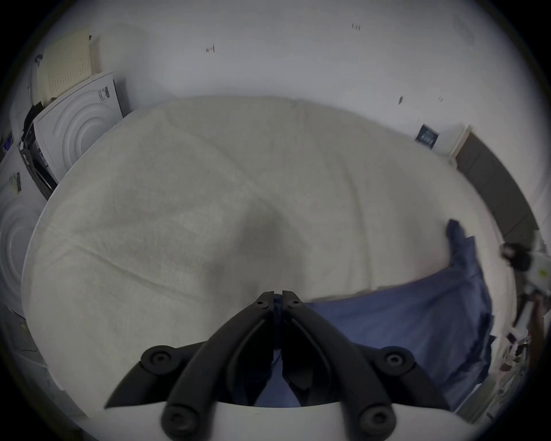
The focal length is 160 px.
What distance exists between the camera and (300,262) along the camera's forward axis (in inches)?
7.17

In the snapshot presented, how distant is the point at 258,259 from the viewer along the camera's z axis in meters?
0.18

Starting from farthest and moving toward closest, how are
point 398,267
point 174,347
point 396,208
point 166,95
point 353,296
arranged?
1. point 166,95
2. point 396,208
3. point 398,267
4. point 353,296
5. point 174,347

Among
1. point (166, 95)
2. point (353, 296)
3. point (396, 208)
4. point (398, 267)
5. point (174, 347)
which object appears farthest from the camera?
point (166, 95)

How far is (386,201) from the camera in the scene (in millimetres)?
264

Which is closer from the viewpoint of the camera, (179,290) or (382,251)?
(179,290)

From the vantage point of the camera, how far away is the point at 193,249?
176 millimetres

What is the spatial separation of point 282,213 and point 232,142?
203 millimetres

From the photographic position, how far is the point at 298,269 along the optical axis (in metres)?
0.18

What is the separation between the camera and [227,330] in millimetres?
63

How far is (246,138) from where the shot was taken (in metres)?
0.32

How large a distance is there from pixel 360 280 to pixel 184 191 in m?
0.27

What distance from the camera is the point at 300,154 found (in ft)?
1.00

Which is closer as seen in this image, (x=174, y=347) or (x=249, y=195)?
(x=174, y=347)

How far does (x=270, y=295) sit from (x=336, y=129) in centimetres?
50.2

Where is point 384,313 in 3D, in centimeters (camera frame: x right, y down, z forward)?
(13.6, 11.5, 15.4)

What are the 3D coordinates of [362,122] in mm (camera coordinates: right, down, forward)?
(379, -432, 565)

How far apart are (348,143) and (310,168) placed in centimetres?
20.4

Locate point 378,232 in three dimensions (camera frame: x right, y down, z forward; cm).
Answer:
(15.7, 1.8, 21.9)

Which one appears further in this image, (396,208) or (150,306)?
(396,208)

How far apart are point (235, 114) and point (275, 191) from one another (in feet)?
1.14

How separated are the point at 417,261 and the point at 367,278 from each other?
0.402 ft

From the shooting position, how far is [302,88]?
1.995 feet
